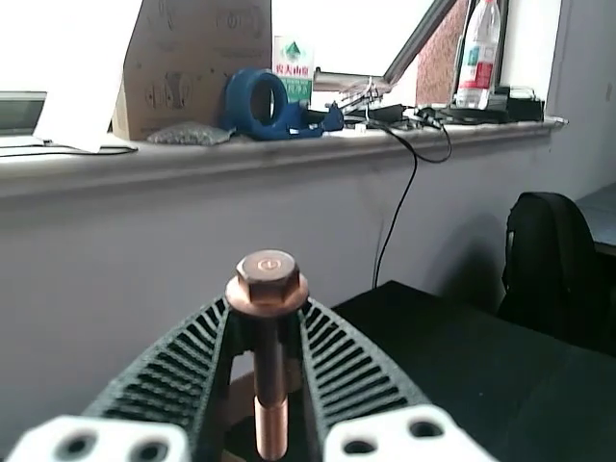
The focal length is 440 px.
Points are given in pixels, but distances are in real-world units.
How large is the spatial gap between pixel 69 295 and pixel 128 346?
96 mm

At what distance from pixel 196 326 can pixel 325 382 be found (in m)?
0.035

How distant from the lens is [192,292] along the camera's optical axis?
531 millimetres

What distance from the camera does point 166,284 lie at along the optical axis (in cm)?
50.0

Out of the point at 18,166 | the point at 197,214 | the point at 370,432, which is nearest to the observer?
the point at 370,432

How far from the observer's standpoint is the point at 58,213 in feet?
1.286

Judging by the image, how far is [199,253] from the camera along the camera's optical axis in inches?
20.79

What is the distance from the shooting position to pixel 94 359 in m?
0.452

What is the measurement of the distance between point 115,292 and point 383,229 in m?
0.527

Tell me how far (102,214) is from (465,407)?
464 mm

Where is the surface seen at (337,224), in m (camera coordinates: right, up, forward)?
(0.064, -0.003, 0.730)

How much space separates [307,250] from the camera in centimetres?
68.9

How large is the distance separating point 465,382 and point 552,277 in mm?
546

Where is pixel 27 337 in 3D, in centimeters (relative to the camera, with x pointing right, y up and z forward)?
(-24.6, -10.3, 39.7)

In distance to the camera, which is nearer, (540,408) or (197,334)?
(197,334)

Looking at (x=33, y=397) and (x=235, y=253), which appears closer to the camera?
(x=33, y=397)

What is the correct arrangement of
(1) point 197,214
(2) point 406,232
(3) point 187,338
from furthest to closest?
(2) point 406,232
(1) point 197,214
(3) point 187,338

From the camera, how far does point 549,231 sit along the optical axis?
39.56 inches

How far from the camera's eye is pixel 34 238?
15.02 inches

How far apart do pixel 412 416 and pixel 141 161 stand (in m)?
0.421

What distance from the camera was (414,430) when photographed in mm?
76

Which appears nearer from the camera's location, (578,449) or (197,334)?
(197,334)

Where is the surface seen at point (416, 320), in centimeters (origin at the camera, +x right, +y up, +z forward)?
(20.1, -16.7, 75.3)
